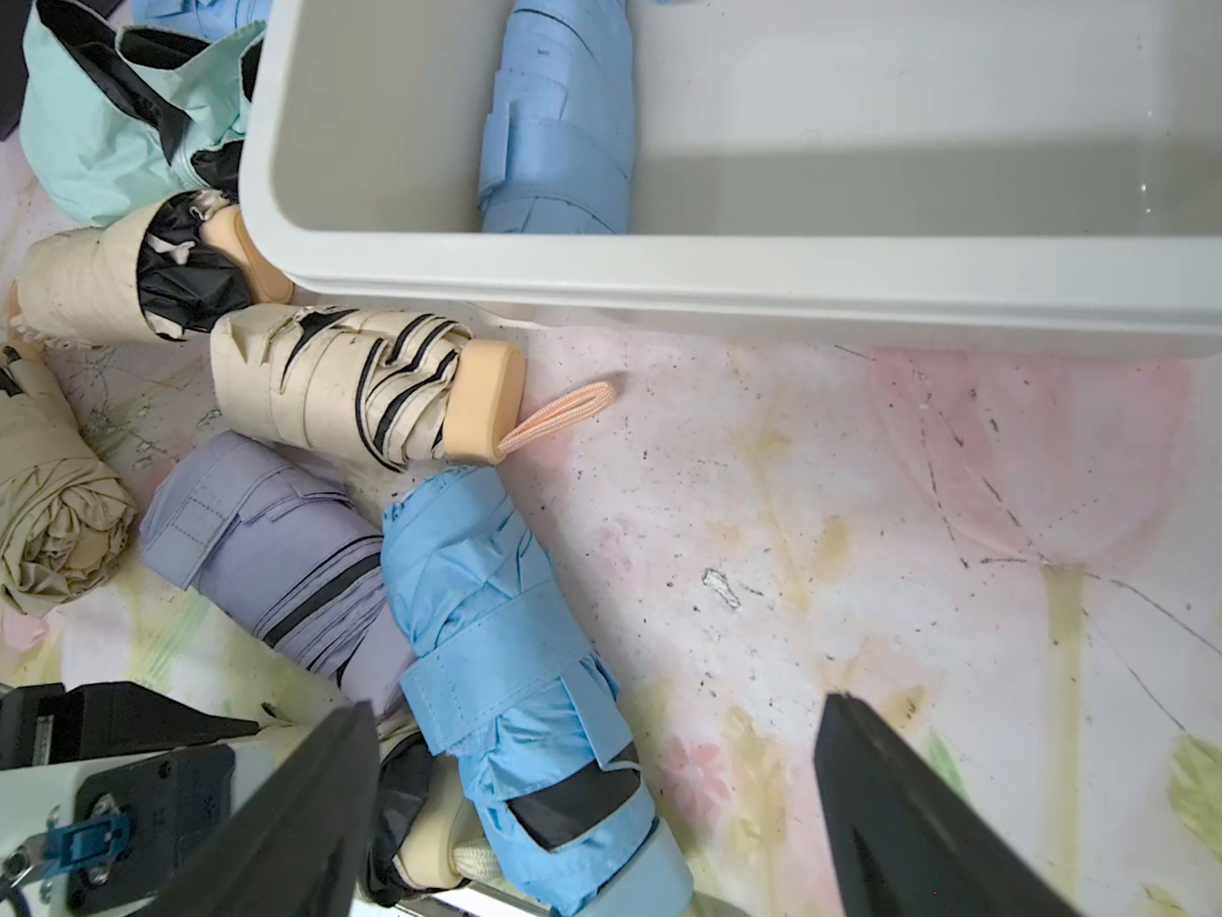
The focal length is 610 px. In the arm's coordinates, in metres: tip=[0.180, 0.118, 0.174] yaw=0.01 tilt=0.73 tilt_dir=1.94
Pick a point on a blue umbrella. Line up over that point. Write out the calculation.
Blue umbrella: pixel (559, 127)
Going straight down, the gripper lands at: (716, 610)
Offset right in the picture ~ -0.046 m
Offset up in the picture ~ 0.170 m
Picture right, in the arm's axes = (cos(yaw), sin(yaw)) = (cos(0.01), sin(0.01)) = (1.000, 0.010)
Picture up, in the arm's axes = (-sin(yaw), cos(yaw)) = (-0.010, 1.000)
Move = offset right * picture right + offset up * picture up = -0.046 * (1.000, 0.010) + 0.170 * (-0.010, 1.000) = (-0.048, 0.170) m
Target = tip + move = (0.180, 0.118) + (-0.048, 0.170) = (0.132, 0.288) m
Length of the move = sqrt((-0.048)**2 + 0.170**2) = 0.177 m
Lined up before the move (within 0.02 m)? 0.177 >= 0.02, so no
